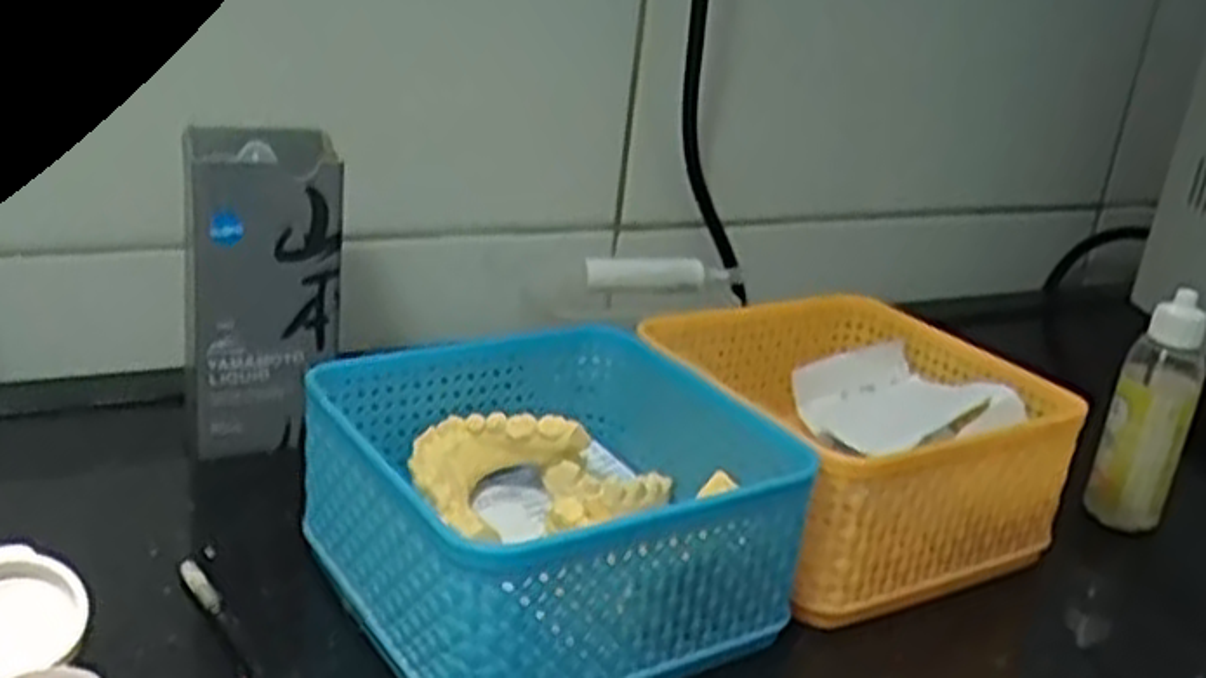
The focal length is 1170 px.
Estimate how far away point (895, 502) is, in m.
0.420
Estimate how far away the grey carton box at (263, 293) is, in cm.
46.2
